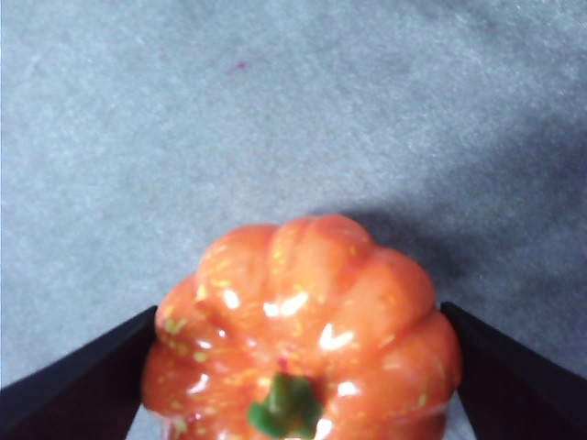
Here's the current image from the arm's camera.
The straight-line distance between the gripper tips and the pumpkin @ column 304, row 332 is 4.0cm.
